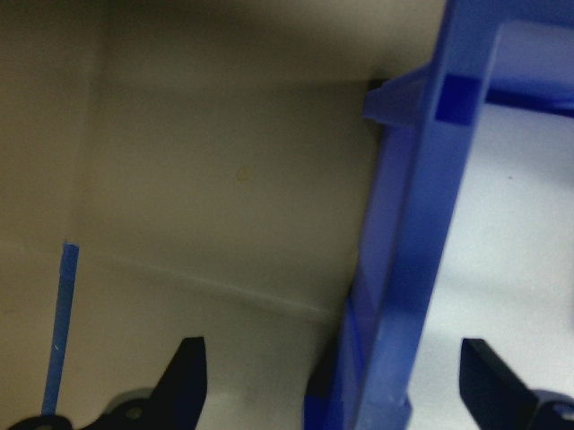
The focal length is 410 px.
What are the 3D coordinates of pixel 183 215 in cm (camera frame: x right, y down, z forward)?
(-6.3, 0.0, 24.5)

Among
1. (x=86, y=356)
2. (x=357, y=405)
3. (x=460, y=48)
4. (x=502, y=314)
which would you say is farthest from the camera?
(x=86, y=356)

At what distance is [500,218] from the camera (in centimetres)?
22.1

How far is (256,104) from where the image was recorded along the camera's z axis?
229 millimetres

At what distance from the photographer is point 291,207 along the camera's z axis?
24.1 cm

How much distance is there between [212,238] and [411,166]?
16.7 centimetres

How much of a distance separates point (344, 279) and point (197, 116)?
0.127 metres

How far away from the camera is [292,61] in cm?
22.3

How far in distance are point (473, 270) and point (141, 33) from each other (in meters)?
0.221

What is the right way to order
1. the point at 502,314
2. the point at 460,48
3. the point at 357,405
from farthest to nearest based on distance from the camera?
the point at 502,314 > the point at 357,405 > the point at 460,48

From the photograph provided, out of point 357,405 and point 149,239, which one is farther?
point 149,239

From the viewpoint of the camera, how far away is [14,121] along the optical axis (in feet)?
0.783

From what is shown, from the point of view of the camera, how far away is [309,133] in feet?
0.758

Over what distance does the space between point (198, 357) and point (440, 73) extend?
0.109m

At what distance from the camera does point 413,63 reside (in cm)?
22.1

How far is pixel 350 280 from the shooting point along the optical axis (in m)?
0.248

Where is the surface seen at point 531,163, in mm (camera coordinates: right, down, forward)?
(127, -27, 218)

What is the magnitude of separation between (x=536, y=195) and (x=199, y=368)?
19.1cm

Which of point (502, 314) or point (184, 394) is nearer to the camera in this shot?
point (184, 394)

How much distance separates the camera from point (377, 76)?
0.223m

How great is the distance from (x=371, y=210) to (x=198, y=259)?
106mm

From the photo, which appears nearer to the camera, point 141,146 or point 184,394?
point 184,394

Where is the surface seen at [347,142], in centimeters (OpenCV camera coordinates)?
(3.2, -4.1, 23.1)
